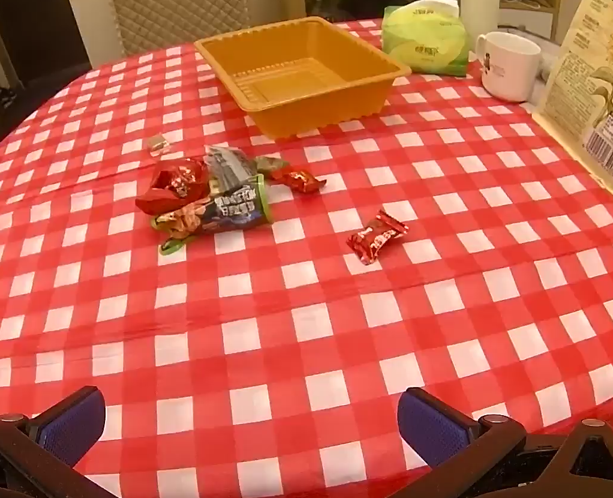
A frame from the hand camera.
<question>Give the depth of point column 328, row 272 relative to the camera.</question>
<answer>381 millimeters.</answer>
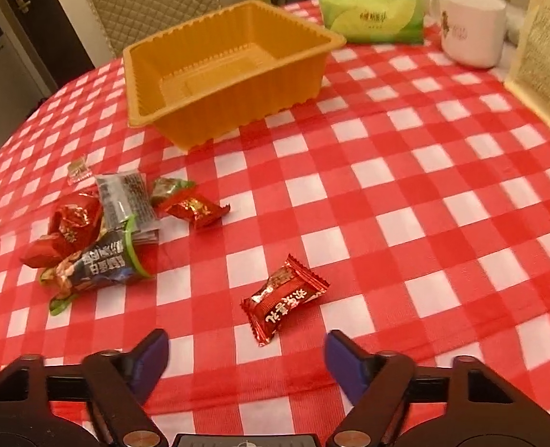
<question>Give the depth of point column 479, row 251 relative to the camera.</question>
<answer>213 millimeters.</answer>
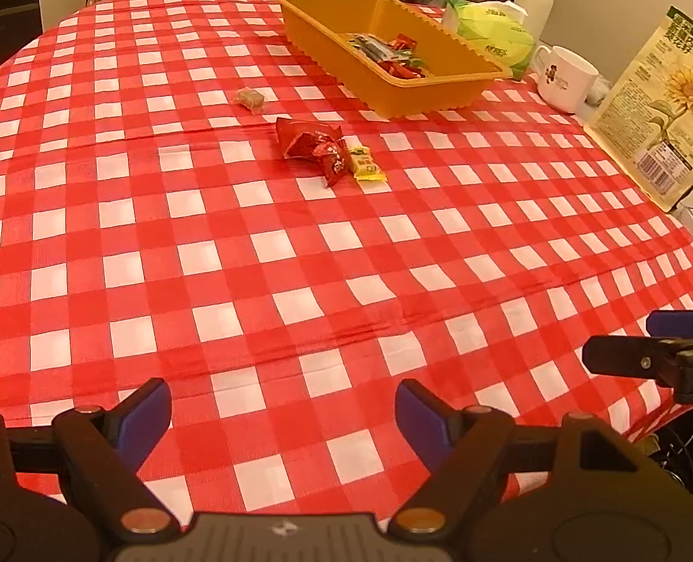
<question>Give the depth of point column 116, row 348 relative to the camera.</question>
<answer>262 millimeters.</answer>
